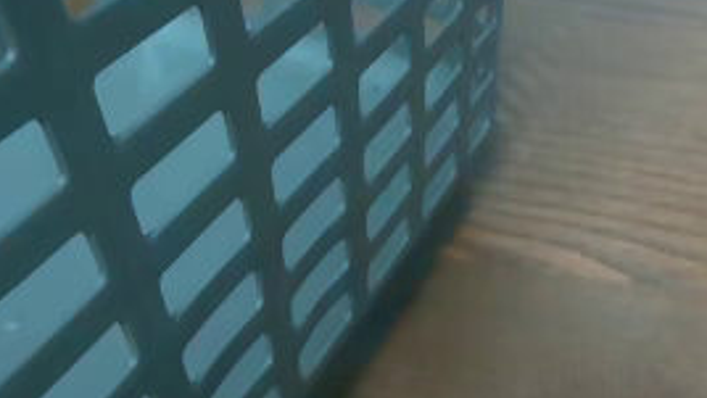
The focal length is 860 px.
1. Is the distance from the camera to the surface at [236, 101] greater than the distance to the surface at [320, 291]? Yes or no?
No
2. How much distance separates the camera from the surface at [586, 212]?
34.5 cm
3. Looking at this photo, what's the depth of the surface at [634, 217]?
33.8 cm
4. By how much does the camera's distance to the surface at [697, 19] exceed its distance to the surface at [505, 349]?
14.7 cm
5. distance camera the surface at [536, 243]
33.7 cm
